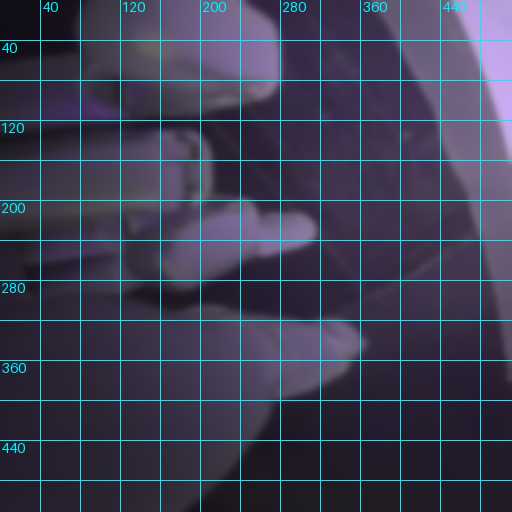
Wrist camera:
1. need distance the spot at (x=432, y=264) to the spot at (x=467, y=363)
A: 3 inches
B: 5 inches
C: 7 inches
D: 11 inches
D
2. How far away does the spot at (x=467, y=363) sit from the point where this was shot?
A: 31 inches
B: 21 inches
A
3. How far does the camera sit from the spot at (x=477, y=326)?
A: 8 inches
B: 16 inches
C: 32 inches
C
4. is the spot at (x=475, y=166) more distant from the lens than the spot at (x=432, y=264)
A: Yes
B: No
B
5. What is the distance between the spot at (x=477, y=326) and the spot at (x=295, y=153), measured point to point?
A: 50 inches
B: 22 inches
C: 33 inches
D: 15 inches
B
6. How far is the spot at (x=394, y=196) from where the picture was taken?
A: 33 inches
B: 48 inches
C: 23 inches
A
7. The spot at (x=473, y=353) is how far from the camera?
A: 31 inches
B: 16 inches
A
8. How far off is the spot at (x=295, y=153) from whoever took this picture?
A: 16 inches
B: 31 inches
B
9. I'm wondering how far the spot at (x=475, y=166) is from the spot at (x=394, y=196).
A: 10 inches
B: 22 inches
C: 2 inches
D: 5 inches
B
